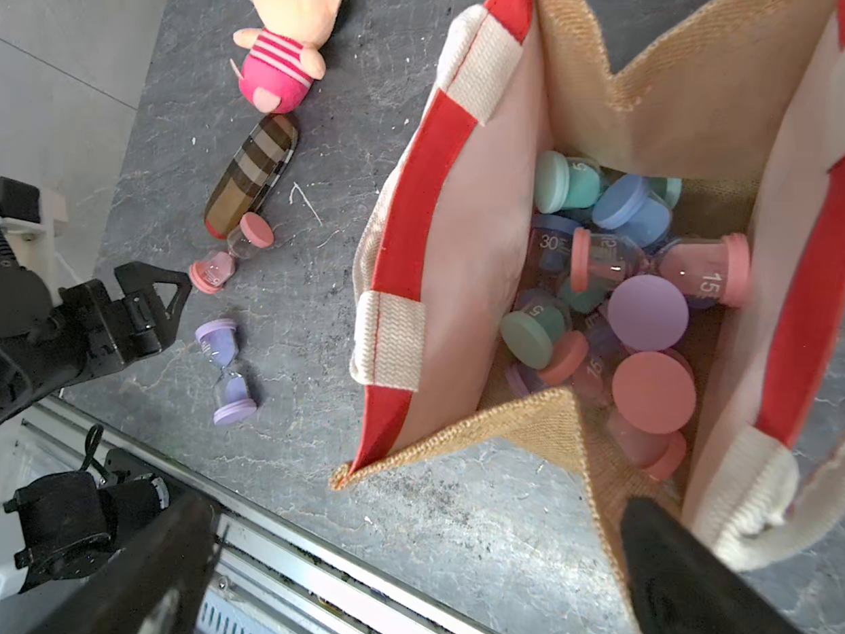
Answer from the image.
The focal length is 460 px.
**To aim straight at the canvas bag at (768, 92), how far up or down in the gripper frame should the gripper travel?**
up by 55 millimetres

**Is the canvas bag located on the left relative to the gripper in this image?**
no

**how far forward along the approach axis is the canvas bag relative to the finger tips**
approx. 171 millimetres

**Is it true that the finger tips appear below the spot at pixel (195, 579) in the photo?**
no

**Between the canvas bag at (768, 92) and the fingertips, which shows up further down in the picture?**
the fingertips

